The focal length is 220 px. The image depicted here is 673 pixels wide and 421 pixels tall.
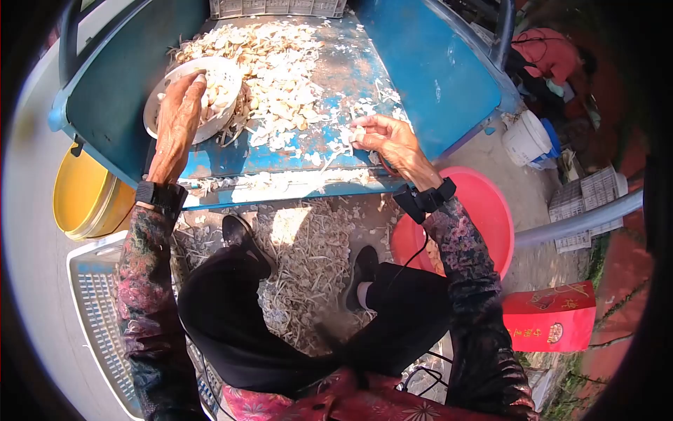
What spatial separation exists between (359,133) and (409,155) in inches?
3.81

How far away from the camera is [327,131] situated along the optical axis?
42.2 cm

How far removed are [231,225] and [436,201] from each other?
1.887 feet

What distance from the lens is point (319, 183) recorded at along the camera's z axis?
0.394 metres

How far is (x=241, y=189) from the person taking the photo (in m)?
0.361

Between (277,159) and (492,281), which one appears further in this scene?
(277,159)

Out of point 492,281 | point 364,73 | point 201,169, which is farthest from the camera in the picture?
point 364,73

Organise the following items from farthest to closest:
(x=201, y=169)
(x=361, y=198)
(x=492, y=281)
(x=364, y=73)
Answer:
1. (x=361, y=198)
2. (x=364, y=73)
3. (x=201, y=169)
4. (x=492, y=281)

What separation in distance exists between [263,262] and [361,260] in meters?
0.319

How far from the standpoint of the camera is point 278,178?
37.4 cm

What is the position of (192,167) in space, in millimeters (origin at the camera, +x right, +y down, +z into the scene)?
(-254, -67, 333)

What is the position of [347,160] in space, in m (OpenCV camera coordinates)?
(0.031, -0.081, 0.404)

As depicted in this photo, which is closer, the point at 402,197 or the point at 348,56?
the point at 402,197

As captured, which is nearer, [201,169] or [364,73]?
[201,169]

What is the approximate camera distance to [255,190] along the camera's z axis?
1.194 ft

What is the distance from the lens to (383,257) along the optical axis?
75.5 centimetres

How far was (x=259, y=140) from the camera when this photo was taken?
37.9 cm

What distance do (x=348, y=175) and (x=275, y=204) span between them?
390mm

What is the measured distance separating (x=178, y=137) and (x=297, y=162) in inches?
9.01

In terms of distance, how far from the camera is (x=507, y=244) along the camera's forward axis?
1.491 feet

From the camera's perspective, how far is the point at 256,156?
0.366 m

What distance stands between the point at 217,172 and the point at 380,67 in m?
0.515

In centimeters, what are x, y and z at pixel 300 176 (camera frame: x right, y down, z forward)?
(-5.5, -4.9, 38.4)
